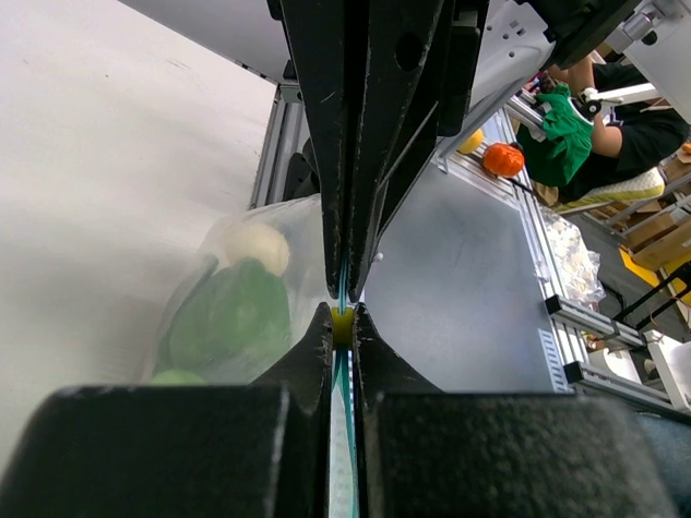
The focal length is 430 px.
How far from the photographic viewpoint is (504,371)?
578mm

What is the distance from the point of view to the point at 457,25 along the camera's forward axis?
0.146 metres

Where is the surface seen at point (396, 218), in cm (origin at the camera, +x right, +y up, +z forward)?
(7.5, 5.9, 62.3)

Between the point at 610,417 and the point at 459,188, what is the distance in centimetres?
77.7

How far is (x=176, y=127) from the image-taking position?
493mm

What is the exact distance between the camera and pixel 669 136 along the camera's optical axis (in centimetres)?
139.2

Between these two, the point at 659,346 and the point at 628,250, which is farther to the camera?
the point at 628,250

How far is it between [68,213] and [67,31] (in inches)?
9.92

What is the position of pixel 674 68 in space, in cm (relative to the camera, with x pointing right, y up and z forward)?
(62.1, 36.1, 79.7)

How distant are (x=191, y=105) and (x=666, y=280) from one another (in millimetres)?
2981

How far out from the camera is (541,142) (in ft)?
4.063

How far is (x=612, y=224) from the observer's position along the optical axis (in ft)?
11.028

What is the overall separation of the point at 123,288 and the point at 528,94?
50.03 inches

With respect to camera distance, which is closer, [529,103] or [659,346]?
[659,346]

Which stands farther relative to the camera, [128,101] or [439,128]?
[128,101]

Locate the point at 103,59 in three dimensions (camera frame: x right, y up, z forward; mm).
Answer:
(-277, 228, 486)

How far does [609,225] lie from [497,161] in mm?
3077

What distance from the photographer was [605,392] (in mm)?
659

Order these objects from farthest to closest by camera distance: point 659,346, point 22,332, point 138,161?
point 659,346
point 138,161
point 22,332

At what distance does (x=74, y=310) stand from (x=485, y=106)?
2.159 ft

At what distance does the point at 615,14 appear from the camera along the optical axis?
384 millimetres

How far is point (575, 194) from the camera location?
1543mm

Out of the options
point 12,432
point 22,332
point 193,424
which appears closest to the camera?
point 193,424
